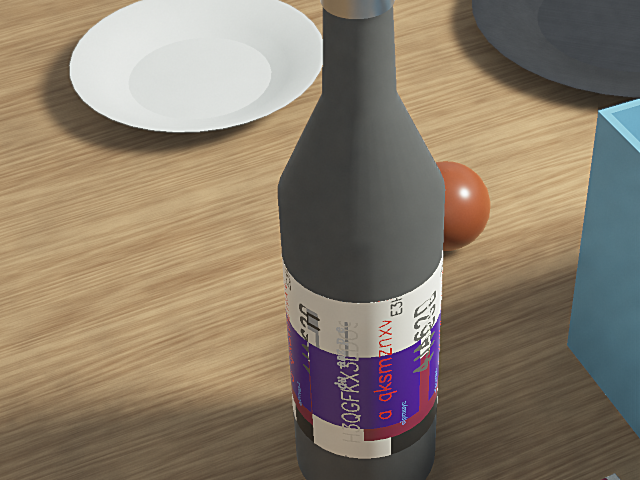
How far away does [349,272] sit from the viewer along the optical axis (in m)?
0.57

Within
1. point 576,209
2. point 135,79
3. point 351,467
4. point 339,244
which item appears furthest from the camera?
point 135,79

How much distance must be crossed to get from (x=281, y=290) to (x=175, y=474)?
0.15 meters

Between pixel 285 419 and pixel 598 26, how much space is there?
0.46 m

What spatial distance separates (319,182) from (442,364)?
23.3 centimetres

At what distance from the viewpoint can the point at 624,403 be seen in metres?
0.71

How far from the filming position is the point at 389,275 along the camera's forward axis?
0.57m

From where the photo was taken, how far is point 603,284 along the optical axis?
69.7cm

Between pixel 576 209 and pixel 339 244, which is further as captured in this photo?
pixel 576 209

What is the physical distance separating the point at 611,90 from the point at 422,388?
0.37 m

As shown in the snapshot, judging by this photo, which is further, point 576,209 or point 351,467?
point 576,209

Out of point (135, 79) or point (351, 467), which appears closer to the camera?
point (351, 467)

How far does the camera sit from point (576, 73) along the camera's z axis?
0.95 m

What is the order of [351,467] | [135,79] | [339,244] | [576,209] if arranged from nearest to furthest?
[339,244]
[351,467]
[576,209]
[135,79]

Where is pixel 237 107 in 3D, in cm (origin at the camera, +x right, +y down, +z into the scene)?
(-6.0, -9.7, 94.5)

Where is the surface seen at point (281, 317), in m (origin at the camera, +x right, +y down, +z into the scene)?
(-0.023, 0.047, 0.787)

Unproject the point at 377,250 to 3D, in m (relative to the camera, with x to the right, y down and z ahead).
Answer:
(0.025, 0.005, 0.560)

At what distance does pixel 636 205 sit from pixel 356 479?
0.20m

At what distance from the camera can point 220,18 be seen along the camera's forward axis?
1023mm

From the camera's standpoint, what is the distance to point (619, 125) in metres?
0.64

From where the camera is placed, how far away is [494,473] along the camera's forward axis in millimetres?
693

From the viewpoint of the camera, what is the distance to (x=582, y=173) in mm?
881

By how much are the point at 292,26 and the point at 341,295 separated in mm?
461
